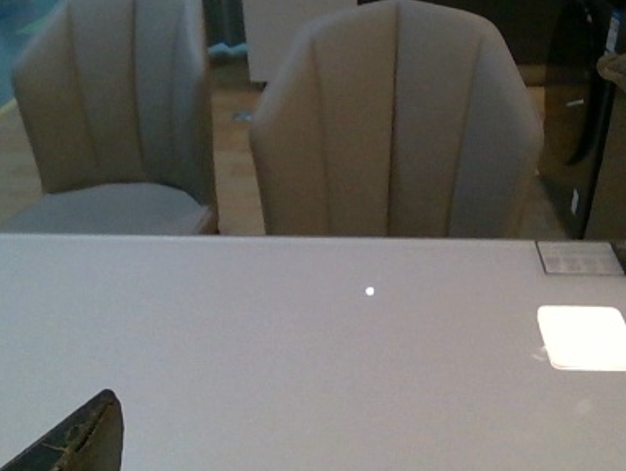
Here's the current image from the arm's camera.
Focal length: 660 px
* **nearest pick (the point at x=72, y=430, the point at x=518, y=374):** point at x=72, y=430
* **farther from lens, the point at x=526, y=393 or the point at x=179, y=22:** point at x=179, y=22
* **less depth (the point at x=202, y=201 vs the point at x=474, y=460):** point at x=474, y=460
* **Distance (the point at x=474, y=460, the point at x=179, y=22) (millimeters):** 1024
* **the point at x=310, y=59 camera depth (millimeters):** 1027
